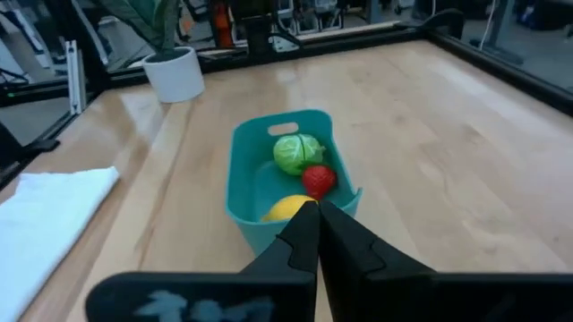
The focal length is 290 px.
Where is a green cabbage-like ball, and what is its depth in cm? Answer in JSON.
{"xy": [297, 151], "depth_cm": 29.3}
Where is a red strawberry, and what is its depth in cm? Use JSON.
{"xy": [319, 177], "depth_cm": 27.1}
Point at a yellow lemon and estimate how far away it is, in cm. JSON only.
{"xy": [287, 206], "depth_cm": 22.9}
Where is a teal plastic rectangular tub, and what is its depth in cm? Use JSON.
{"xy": [260, 184], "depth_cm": 31.4}
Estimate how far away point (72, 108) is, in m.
0.557
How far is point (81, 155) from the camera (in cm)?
42.4
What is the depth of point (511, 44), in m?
2.690
